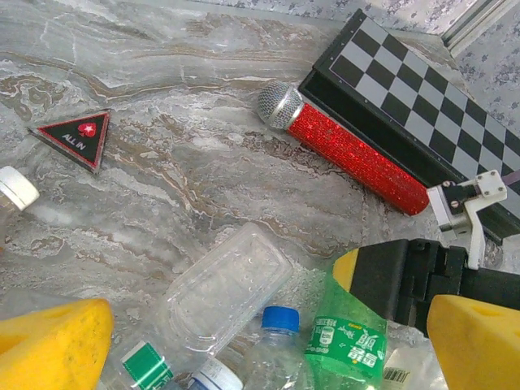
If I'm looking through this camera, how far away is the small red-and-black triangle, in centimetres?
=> 27.9 cm.
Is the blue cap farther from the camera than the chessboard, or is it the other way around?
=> The chessboard.
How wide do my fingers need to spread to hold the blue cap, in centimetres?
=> 1.7 cm.
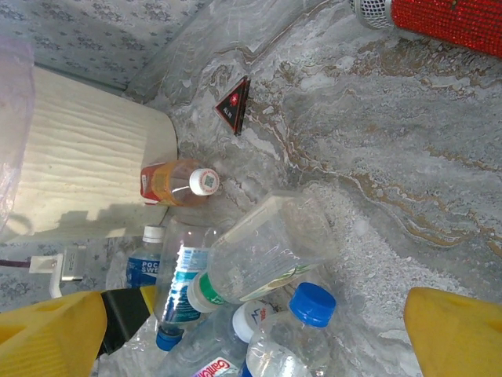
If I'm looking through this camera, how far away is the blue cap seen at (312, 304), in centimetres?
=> 21.0 cm.
